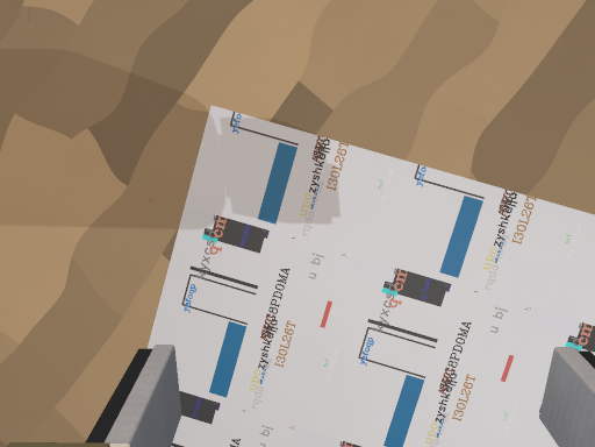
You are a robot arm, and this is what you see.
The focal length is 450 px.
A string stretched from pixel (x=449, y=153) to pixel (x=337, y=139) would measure 0.06 m.
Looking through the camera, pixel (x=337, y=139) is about 0.26 m away.
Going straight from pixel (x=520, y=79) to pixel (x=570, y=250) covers 0.10 m.
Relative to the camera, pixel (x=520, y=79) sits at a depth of 0.25 m.
